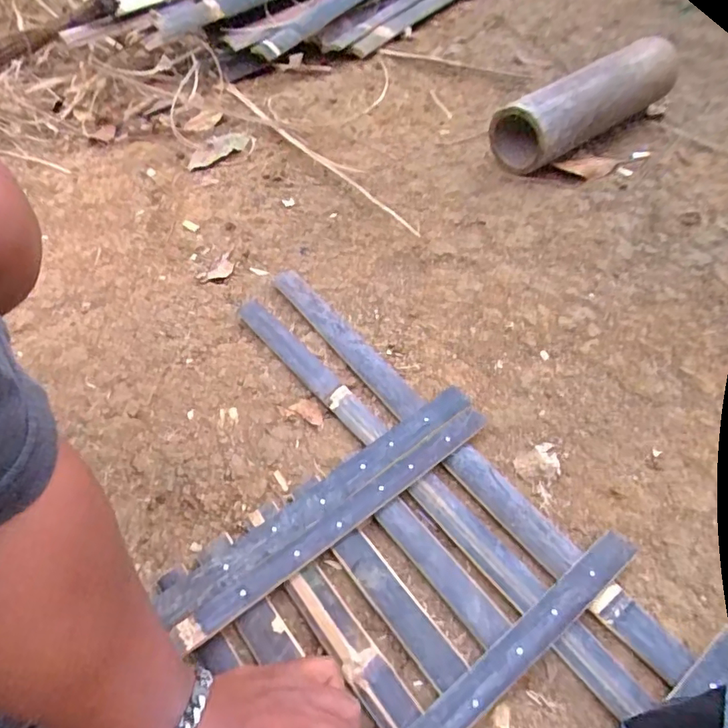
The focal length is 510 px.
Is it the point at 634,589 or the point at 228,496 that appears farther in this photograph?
the point at 228,496

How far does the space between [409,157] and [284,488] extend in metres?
0.548

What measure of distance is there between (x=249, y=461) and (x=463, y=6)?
101.4cm

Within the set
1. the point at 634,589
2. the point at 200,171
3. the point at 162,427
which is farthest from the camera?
the point at 200,171

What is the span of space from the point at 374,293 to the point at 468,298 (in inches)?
4.31

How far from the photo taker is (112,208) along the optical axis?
0.749 meters

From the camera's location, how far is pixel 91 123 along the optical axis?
937 millimetres

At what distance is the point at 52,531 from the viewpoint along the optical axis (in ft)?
0.731

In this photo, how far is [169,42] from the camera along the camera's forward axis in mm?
1105

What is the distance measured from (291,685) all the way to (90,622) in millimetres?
151

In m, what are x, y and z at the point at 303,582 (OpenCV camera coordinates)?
(-0.048, 0.172, 0.405)

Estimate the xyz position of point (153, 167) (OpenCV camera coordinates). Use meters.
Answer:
(-0.336, -0.313, 0.819)

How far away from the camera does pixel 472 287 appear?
60.3cm

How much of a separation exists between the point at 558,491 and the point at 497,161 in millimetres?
509

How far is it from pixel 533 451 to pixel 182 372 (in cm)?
36.9

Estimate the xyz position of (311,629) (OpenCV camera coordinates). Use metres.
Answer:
(-0.040, 0.204, 0.394)

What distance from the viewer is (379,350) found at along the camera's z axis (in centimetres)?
56.1

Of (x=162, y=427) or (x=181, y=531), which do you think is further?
(x=162, y=427)

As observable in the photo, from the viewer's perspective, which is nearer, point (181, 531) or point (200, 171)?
point (181, 531)

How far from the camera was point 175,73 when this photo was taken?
3.462ft

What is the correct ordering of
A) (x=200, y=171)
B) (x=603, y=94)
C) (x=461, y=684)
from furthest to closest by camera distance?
(x=200, y=171) > (x=603, y=94) > (x=461, y=684)

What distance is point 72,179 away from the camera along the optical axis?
2.654 feet

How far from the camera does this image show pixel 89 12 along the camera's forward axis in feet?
3.313
